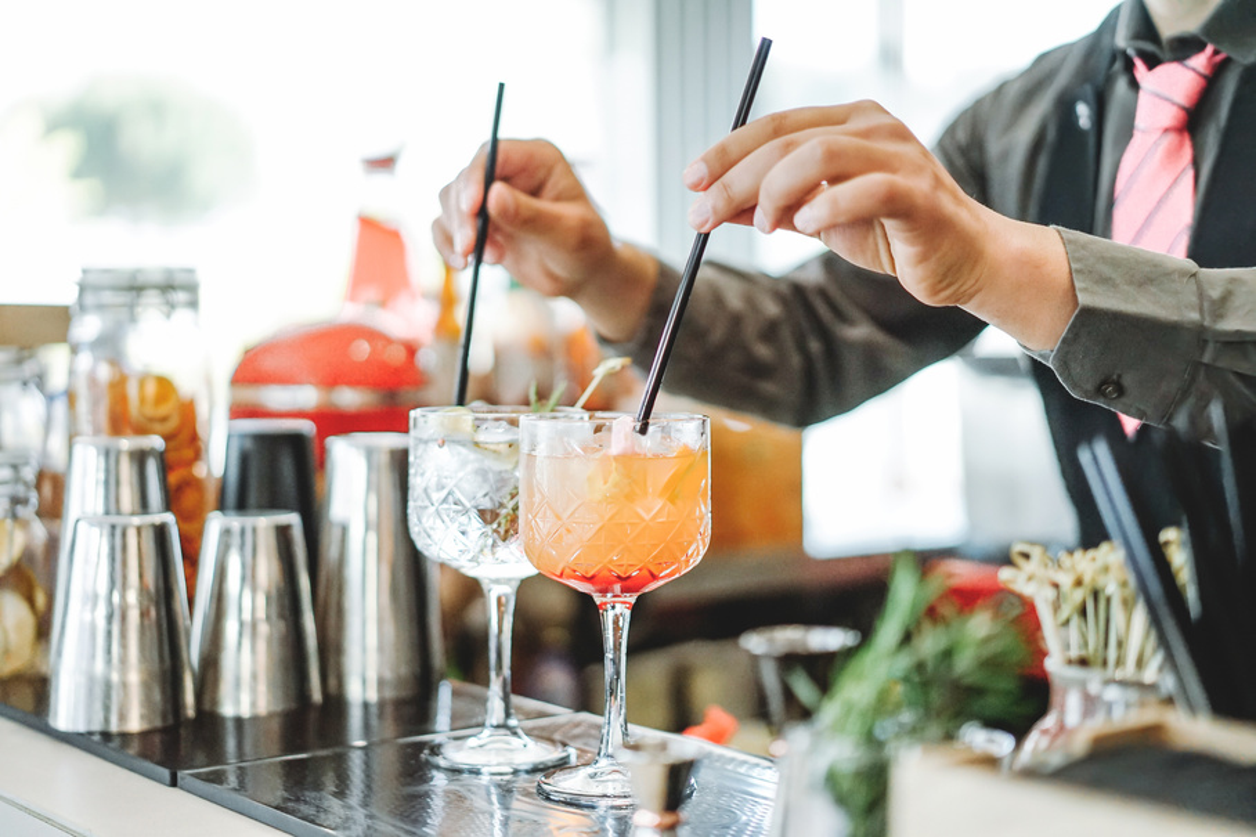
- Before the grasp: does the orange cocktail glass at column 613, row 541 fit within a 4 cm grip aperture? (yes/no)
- no
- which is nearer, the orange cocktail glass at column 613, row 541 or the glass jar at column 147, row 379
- the orange cocktail glass
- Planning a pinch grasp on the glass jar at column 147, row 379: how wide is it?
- 10 cm
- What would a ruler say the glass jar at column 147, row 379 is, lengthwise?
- 23 cm
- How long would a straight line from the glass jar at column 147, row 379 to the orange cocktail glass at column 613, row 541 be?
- 45 cm
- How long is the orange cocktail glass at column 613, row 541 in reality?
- 21 cm
